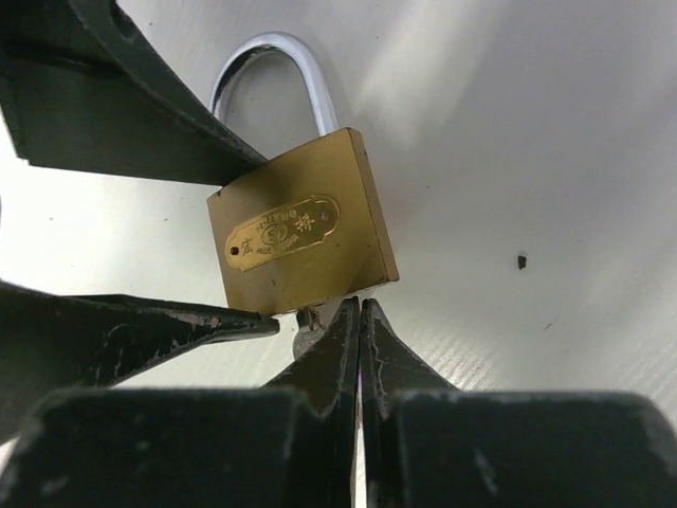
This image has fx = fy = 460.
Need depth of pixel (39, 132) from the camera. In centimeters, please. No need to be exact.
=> 13 cm.
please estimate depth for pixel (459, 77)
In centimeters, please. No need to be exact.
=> 15 cm.
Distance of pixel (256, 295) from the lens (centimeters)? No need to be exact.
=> 16 cm.
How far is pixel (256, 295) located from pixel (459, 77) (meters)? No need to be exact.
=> 0.10 m.
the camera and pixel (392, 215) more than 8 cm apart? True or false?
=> True.
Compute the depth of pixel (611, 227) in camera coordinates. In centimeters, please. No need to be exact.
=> 14 cm.
